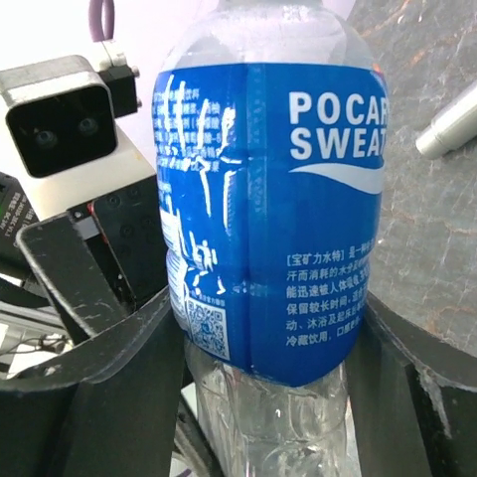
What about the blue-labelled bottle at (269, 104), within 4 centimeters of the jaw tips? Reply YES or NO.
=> NO
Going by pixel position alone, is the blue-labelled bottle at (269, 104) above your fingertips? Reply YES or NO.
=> YES
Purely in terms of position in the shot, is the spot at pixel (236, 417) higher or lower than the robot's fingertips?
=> lower
